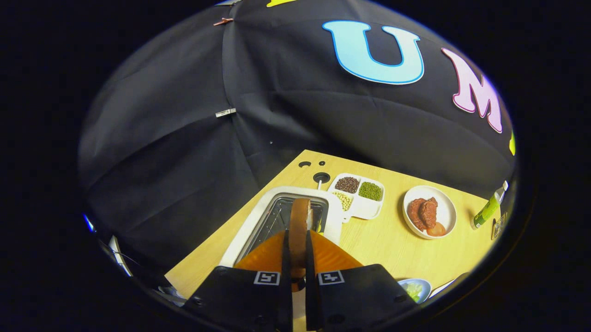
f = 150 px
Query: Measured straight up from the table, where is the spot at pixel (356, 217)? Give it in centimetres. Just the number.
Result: 0.0
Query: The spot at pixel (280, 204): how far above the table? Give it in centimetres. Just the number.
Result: 16.1
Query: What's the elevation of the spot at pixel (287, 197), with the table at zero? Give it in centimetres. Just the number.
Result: 16.9
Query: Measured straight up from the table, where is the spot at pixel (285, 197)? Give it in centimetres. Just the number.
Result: 16.8
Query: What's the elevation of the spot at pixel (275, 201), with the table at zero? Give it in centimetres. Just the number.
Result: 16.7
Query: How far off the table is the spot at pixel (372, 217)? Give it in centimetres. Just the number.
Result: 1.6
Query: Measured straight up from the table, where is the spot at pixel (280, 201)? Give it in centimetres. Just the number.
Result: 16.4
